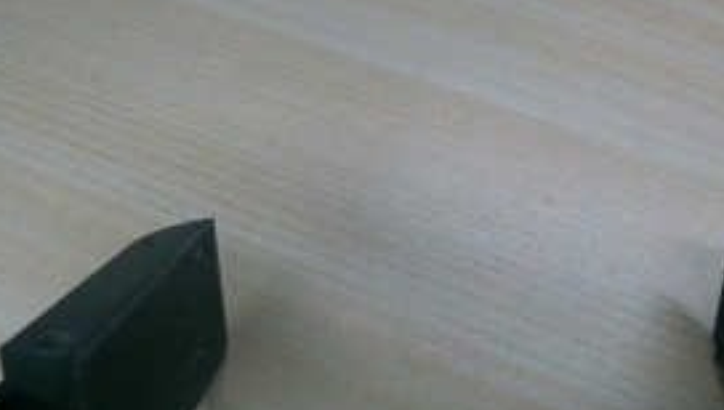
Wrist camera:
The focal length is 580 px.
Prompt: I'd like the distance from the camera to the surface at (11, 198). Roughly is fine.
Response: Approximately 12 centimeters.

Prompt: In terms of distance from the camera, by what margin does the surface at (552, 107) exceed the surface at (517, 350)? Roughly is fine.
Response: Approximately 2 centimeters.

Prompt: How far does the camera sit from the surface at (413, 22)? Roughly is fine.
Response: Approximately 14 centimeters.

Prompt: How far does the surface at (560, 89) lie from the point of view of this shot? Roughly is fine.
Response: Approximately 13 centimeters.

